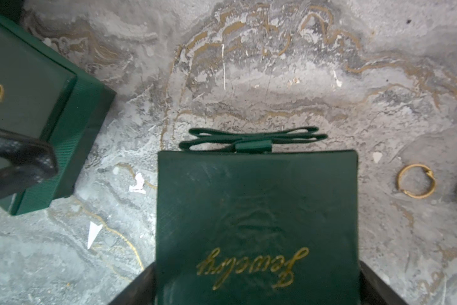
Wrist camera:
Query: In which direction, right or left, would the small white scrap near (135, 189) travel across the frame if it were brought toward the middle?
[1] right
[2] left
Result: [1] right
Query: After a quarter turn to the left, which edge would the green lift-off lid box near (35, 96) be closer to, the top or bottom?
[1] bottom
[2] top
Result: [1] bottom
